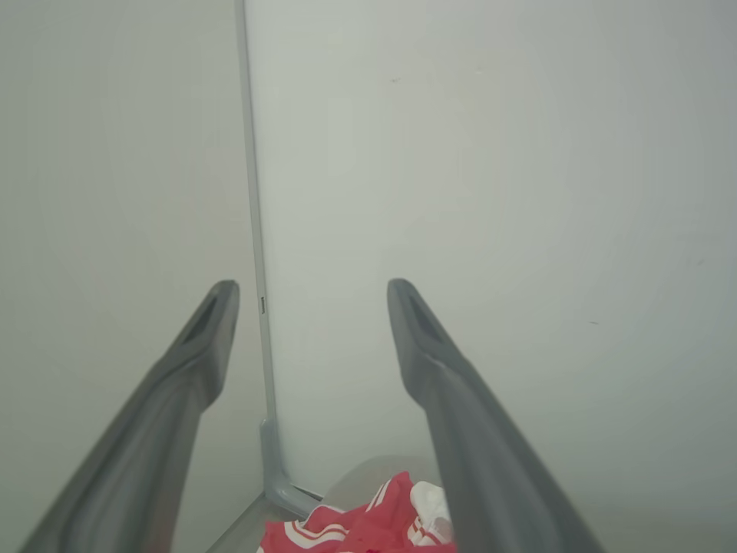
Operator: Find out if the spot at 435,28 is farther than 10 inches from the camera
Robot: Yes.
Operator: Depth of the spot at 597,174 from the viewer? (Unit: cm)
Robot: The spot at 597,174 sits about 53.7 centimetres away.
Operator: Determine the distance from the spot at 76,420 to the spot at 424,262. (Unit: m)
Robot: Approximately 0.584 metres.
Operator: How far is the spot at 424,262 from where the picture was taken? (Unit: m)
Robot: 0.660 metres, roughly.
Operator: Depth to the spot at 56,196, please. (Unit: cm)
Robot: Looks like 44.5 centimetres.
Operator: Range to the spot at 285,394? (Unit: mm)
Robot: Roughly 851 millimetres from the viewpoint.
